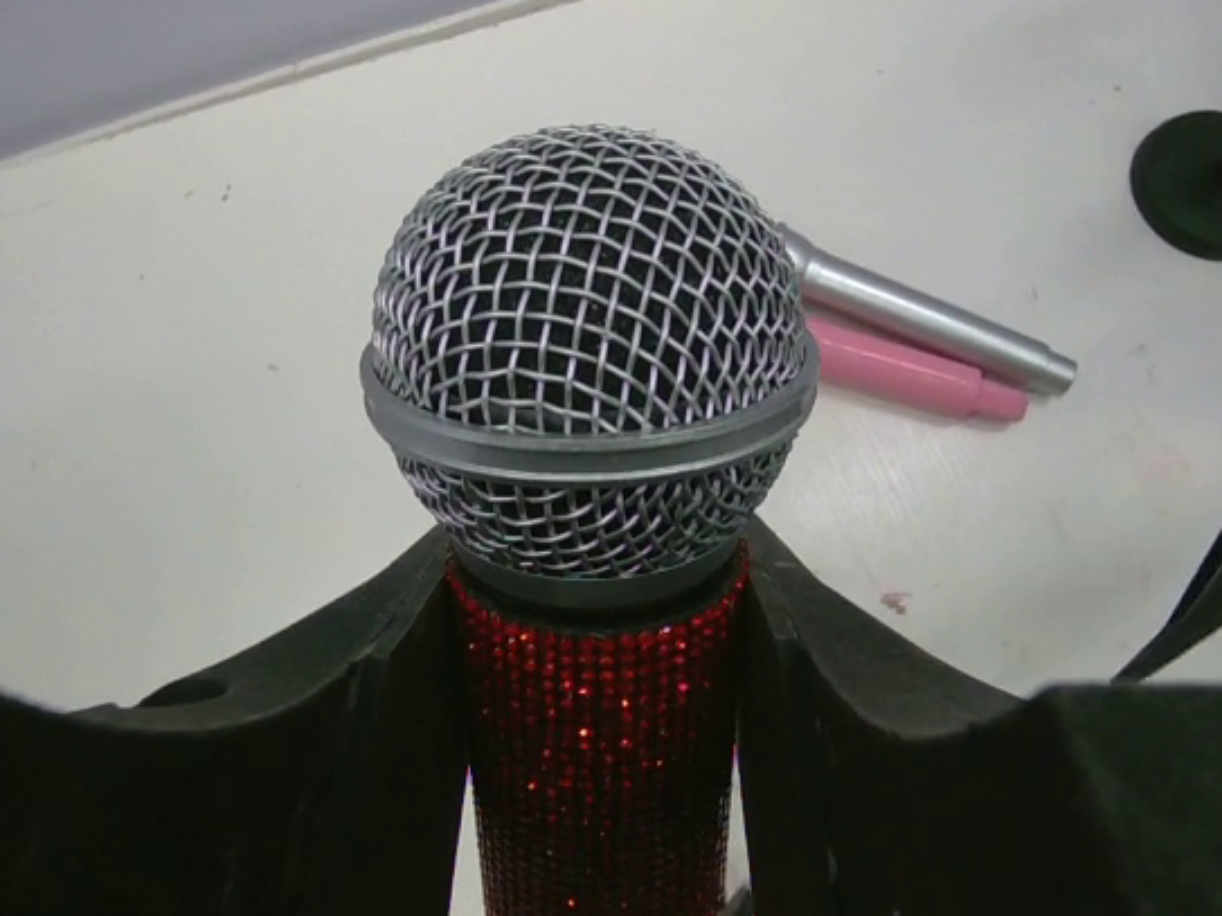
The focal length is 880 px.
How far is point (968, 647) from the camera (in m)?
0.52
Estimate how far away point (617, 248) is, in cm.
8.5
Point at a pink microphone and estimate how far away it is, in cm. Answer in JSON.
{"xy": [858, 361], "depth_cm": 53.5}
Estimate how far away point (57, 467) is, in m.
0.54
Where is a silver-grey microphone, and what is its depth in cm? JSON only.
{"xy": [588, 363], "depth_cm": 8.3}
